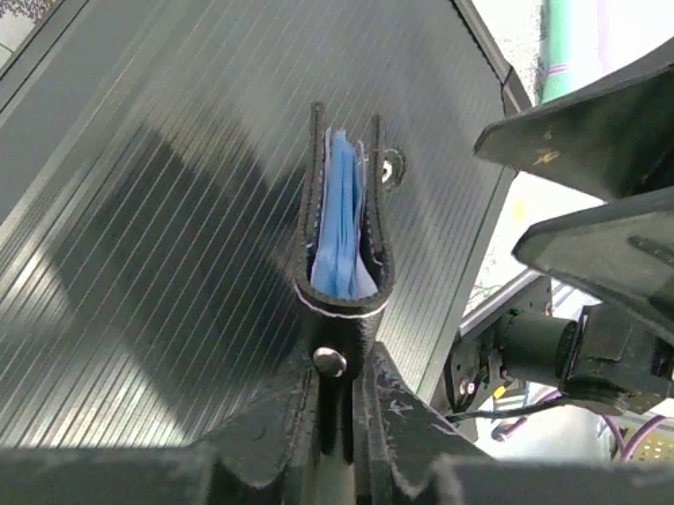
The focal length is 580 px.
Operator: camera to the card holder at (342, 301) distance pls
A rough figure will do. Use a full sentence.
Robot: The card holder at (342, 301) lies at roughly 10cm from the camera.
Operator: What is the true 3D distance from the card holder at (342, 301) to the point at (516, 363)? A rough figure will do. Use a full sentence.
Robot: As the crow flies, the card holder at (342, 301) to the point at (516, 363) is 45cm.
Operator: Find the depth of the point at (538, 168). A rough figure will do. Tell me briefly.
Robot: The point at (538, 168) sits 24cm from the camera.
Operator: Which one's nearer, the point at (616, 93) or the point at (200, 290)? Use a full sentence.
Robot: Looking at the point at (616, 93) and the point at (200, 290), what sits nearer the lens is the point at (200, 290).
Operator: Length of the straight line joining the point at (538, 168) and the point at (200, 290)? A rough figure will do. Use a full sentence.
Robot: The distance separating the point at (538, 168) and the point at (200, 290) is roughly 15cm.
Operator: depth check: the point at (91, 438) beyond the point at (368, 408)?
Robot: Yes
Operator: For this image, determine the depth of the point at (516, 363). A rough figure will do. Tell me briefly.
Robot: The point at (516, 363) is at a depth of 52cm.
